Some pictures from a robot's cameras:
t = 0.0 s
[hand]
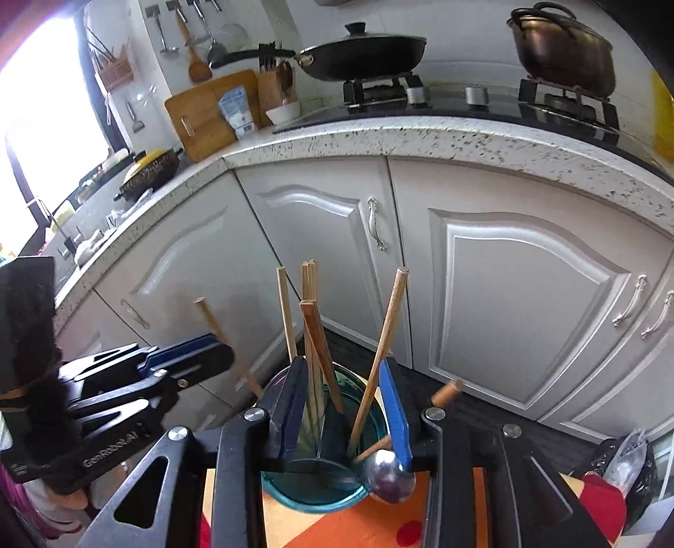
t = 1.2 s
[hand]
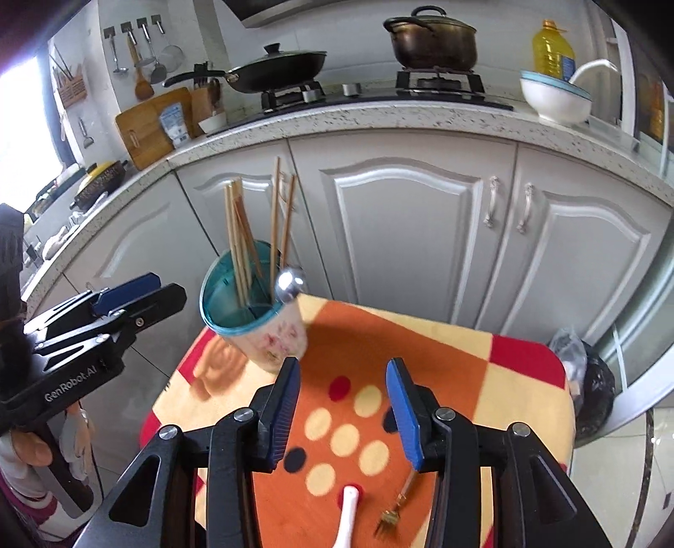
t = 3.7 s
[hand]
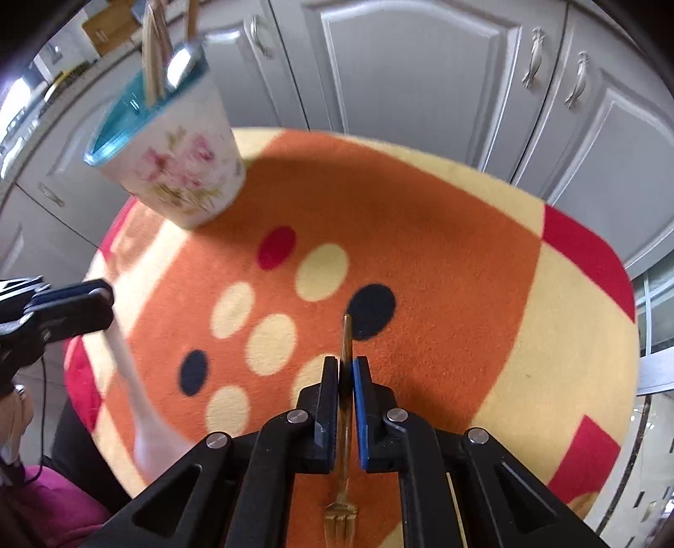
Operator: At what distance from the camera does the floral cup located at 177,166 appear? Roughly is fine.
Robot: 136 mm.
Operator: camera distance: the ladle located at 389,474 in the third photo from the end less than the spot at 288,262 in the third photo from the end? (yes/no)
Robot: Yes.
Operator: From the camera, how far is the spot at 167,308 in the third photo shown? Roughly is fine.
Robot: 178 mm.
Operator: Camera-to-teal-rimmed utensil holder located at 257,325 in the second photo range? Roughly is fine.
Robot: 257 mm.
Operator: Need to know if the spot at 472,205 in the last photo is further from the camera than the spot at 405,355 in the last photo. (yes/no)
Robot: Yes.
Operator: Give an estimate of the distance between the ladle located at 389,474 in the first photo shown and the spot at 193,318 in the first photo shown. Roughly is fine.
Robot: 666 mm.
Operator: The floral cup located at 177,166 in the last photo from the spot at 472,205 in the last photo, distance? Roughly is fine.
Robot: 212 mm.
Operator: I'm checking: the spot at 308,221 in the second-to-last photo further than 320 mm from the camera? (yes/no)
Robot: Yes.
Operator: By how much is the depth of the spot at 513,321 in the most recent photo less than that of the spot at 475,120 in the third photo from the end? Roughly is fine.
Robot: 100 mm.
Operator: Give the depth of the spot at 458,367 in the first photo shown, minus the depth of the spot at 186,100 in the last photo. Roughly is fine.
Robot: 503 mm.
